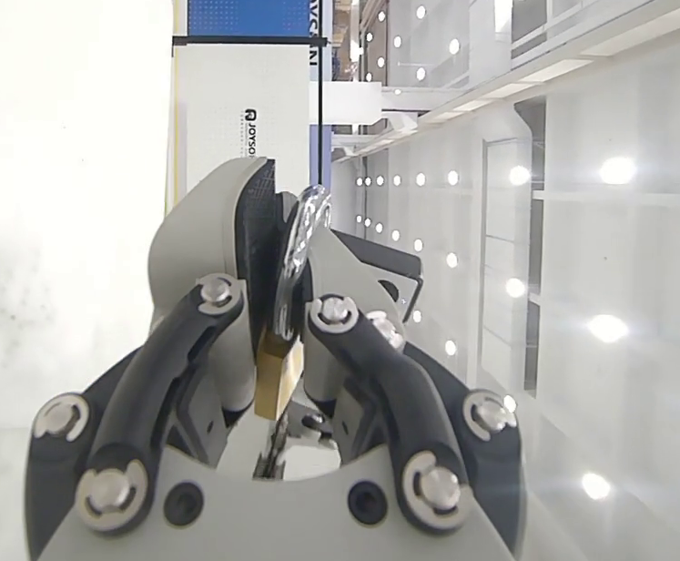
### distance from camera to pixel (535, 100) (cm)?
Approximately 524.6 cm.

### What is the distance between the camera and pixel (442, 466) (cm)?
Approximately 7.1 cm.

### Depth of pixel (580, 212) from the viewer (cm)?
The depth is 487.6 cm.

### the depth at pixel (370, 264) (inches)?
10.1 in from the camera.

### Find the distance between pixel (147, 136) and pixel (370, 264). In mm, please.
Looks like 468 mm.

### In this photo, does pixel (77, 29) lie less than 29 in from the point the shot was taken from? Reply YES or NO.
YES

